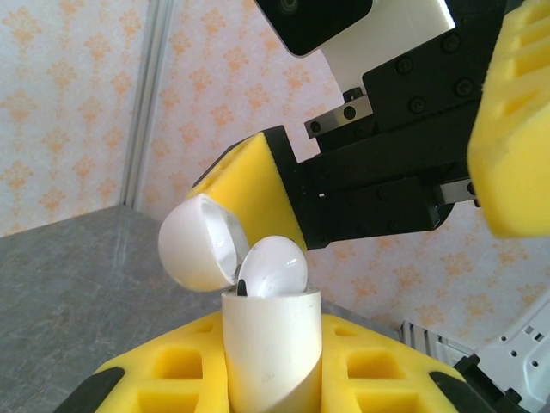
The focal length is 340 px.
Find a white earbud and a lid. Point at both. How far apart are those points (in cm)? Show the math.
White earbud: pixel (273, 268), depth ~ 6.9 cm
Lid: pixel (203, 244), depth ~ 8.4 cm
Offset in the image plane ~ 1.8 cm
Depth offset = 8.4 - 6.9 = 1.5 cm
Total distance = sqrt(offset in the image plane**2 + depth offset**2) = sqrt(1.8**2 + 1.5**2) = 2.3 cm
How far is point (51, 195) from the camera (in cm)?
68.2
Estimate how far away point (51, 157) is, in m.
0.650
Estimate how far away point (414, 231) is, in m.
0.141
